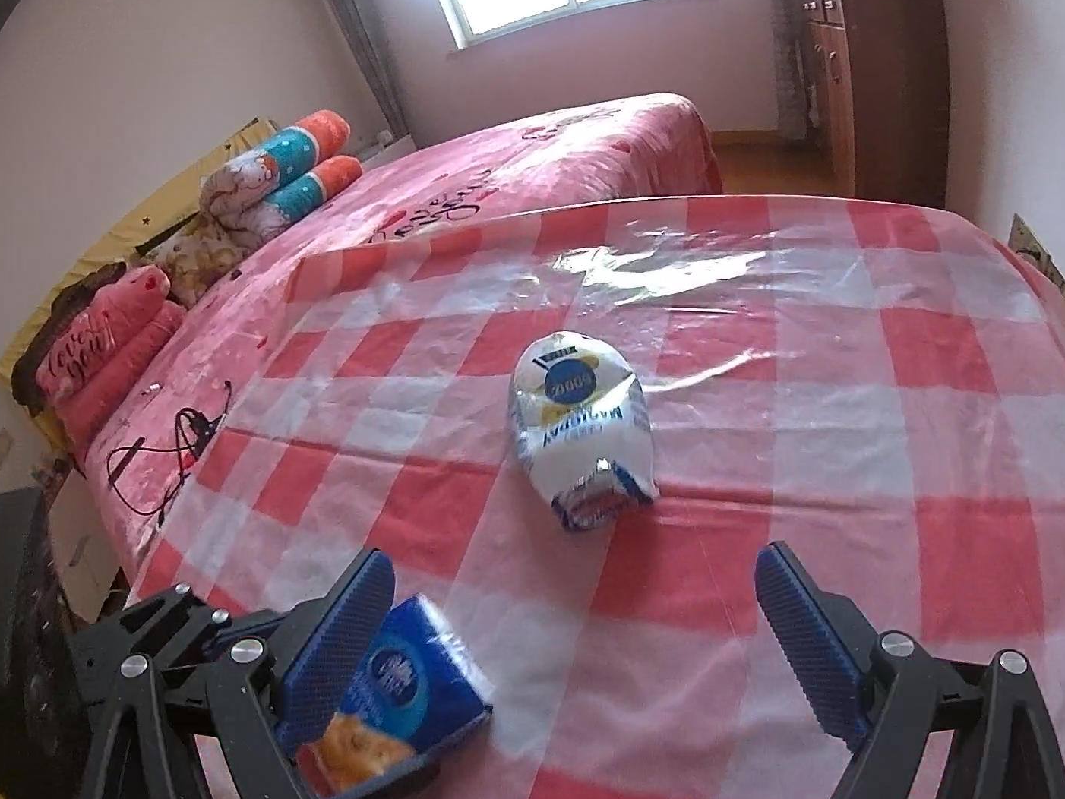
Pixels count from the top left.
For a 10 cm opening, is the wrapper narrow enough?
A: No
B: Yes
B
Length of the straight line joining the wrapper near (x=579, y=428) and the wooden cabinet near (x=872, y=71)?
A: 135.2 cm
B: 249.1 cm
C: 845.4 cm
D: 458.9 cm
A
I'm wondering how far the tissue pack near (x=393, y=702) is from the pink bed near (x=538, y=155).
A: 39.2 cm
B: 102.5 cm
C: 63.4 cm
B
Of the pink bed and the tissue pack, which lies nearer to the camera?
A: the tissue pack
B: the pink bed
A
